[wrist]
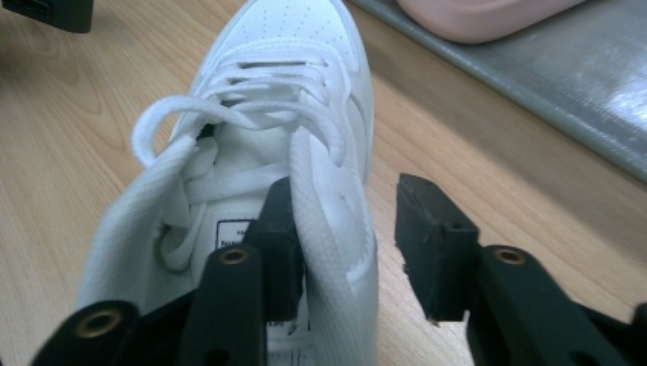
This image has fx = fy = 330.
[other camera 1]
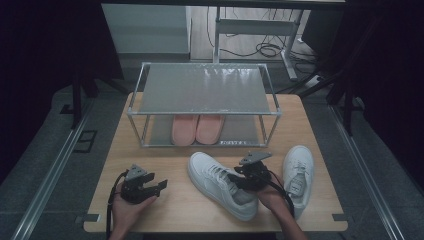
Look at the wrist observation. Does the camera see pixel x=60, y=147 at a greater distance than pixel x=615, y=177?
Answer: yes
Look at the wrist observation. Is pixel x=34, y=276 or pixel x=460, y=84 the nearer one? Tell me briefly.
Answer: It looks like pixel x=34, y=276 is nearer.
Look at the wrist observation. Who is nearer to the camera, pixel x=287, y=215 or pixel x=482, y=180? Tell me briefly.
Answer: Pixel x=287, y=215 is closest.
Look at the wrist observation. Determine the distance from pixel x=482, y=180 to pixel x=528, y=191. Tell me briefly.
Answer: It comes to 2.5 cm.
